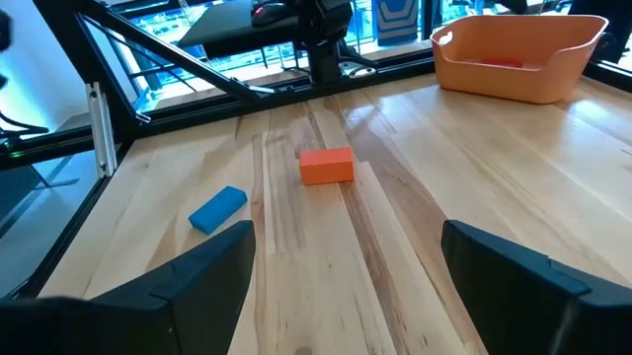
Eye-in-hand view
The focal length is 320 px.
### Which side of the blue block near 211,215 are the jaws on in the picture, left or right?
right

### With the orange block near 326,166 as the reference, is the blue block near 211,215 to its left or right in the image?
left

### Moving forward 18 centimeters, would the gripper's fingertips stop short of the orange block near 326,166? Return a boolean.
true

